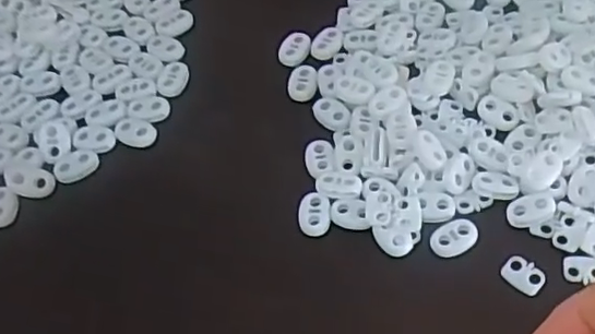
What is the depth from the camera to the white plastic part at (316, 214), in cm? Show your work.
Edge pixels: (314, 192), (314, 237)
Physical size parallel to the image plane ≈ 2.2 cm
Size in the image = 237 − 192 = 45 px
Focal length ≈ 670 px
Depth = focal length × physical size ÷ size in the image = 670 × 2.2 ÷ 45 = 32.8 cm
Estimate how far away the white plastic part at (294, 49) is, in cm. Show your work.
Edge pixels: (294, 32), (294, 67)
Physical size parallel to the image plane ≈ 1.9 cm
Size in the image = 67 − 32 = 35 px
Depth = focal length × physical size ÷ size in the image = 670 × 1.9 ÷ 35 = 36.4 cm
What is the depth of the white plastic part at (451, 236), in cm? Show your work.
Edge pixels: (430, 237), (478, 237)
Physical size parallel to the image plane ≈ 2.2 cm
Size in the image = 478 − 430 = 48 px
Depth = focal length × physical size ÷ size in the image = 670 × 2.2 ÷ 48 = 30.7 cm
